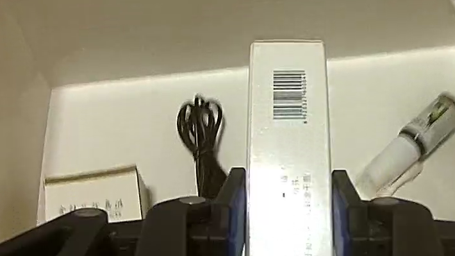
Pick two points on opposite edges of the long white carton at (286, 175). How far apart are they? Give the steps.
True size ≈ 2.5 cm
Opposite edges: (247, 175), (330, 175)
Size in the image = 330 − 247 = 83 px
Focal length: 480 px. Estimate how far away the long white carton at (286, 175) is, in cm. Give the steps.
Depth = focal length × true size ÷ size in the image = 480 × 2.5 ÷ 83 = 14.5 cm
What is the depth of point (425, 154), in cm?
30.2
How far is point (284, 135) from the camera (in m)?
0.145
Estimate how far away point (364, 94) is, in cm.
34.6
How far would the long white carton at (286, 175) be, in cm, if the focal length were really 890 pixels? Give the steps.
Depth = focal length × true size ÷ size in the image = 890 × 2.5 ÷ 83 = 26.8 cm
